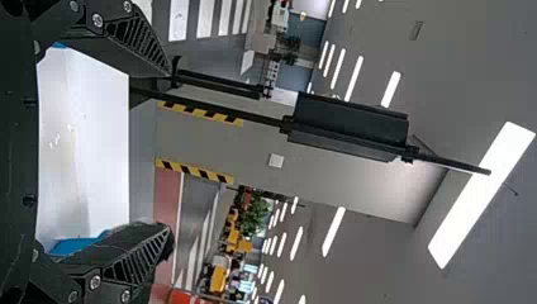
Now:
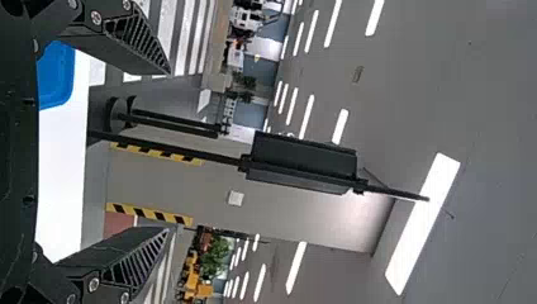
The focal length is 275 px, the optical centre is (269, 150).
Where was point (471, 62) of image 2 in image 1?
out of view
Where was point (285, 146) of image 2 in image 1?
[329, 108]
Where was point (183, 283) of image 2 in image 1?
[225, 237]
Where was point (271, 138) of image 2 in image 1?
[315, 100]
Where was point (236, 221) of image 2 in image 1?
[275, 183]
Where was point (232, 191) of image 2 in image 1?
[272, 154]
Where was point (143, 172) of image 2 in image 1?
[188, 132]
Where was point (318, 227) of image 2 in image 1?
[359, 194]
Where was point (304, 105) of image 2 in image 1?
[352, 67]
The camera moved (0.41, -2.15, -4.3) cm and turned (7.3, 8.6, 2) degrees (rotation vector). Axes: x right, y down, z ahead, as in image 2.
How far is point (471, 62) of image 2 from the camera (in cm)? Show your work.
Match in image 1: out of view, so can't triangulate
Depth by eye ≈ 208.2 cm
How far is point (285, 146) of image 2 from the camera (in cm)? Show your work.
Match in image 1: (329, 108)
Lens distortion: small
With the camera's turn undone = (329, 108) rotated by (-7.3, -8.6, -2) degrees = (286, 143)
Shift in y = 143 - 146 = -3 px, too small to triangulate
Depth by eye ≈ 177.6 cm
